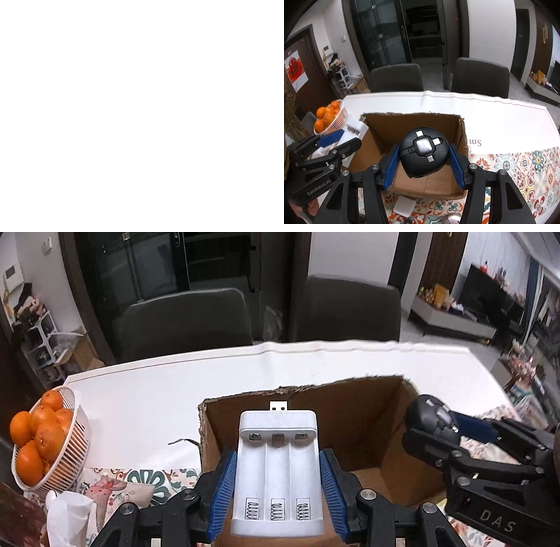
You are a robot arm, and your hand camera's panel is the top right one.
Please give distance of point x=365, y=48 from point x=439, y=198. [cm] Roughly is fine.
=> The distance is about 177 cm.
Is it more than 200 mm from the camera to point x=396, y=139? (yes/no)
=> yes
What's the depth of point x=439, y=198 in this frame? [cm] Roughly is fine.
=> Roughly 11 cm.
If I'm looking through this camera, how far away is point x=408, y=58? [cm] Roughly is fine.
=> 124 cm.
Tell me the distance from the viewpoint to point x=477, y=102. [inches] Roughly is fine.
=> Maybe 16 in.
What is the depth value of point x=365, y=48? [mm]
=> Somewhere near 1135 mm.
